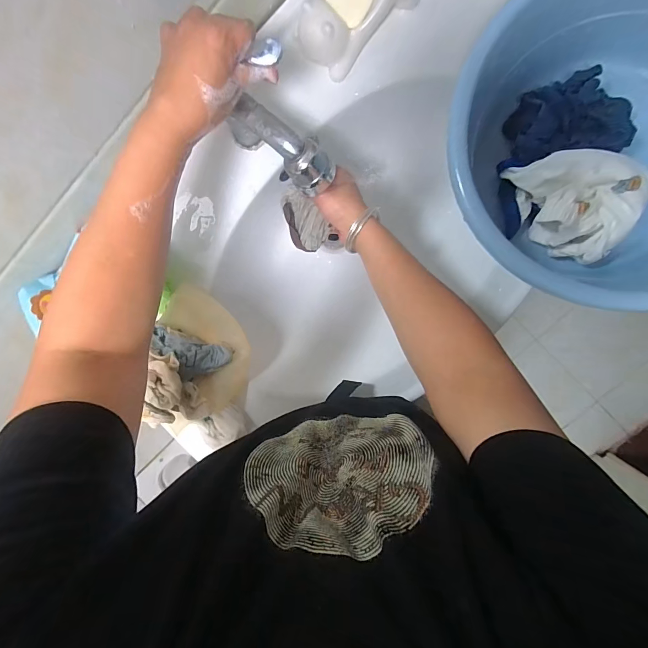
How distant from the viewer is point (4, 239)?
16.57 inches

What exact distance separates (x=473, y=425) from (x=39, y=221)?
54.0 centimetres

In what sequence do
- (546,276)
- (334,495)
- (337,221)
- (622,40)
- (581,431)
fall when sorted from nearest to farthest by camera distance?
1. (334,495)
2. (546,276)
3. (337,221)
4. (622,40)
5. (581,431)

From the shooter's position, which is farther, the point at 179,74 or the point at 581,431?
the point at 581,431

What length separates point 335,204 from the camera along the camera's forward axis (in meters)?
0.435

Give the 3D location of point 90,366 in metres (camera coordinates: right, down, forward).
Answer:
(-0.182, 0.034, 0.269)

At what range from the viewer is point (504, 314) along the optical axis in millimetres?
491

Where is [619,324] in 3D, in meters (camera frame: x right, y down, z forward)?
(0.993, 0.007, 1.215)

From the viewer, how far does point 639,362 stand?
48.20 inches

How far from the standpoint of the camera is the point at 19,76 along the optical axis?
30.7 centimetres

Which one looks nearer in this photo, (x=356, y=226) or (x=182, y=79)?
(x=182, y=79)

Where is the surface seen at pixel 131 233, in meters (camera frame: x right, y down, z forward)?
(-0.158, -0.073, 0.287)

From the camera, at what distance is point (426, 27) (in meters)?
0.545

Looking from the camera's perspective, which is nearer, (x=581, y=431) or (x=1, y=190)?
(x=1, y=190)

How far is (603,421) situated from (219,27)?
4.890 ft

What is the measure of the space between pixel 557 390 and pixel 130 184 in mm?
1334

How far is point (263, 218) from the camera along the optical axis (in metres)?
0.566

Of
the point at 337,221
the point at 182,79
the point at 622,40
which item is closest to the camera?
the point at 182,79

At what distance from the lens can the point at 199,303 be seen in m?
0.500

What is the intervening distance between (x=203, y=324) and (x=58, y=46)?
32.2 centimetres

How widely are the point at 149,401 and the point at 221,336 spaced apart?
0.433 ft

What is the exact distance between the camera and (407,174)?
58.6 cm

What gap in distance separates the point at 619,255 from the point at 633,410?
1.155 metres
